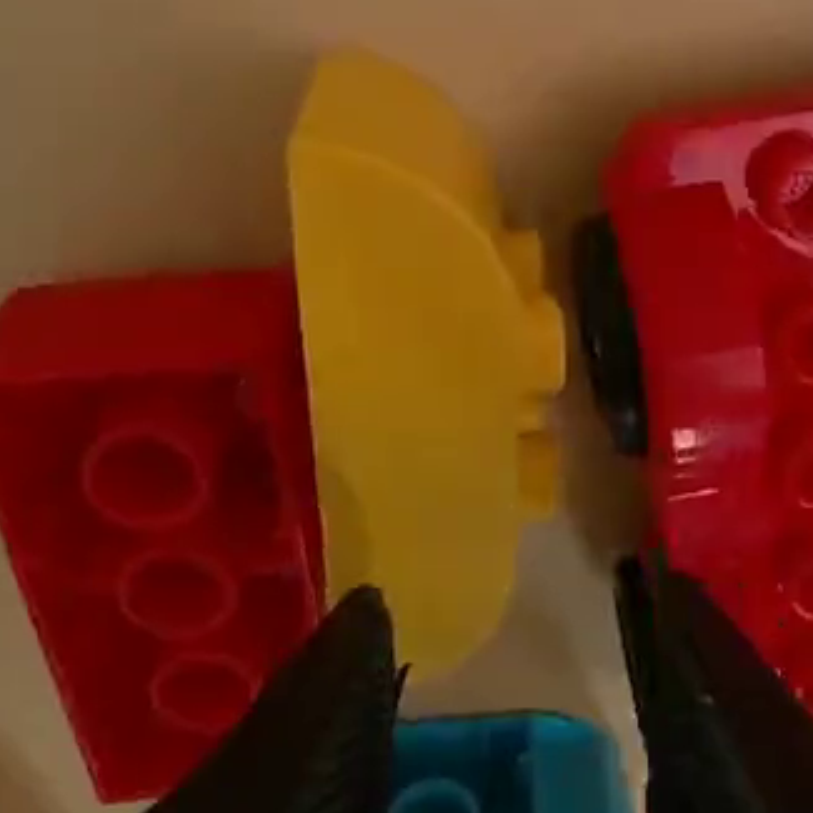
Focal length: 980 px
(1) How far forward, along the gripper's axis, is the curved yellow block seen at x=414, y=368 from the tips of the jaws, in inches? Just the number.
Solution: 0.3
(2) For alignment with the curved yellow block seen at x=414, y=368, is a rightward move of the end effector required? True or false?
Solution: False.
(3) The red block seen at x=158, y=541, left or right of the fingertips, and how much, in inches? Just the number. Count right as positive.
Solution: -1.5
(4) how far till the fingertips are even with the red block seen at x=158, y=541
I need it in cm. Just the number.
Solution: 0.8
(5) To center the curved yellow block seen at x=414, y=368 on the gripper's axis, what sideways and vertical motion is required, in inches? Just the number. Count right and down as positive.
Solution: [-0.4, -1.0]
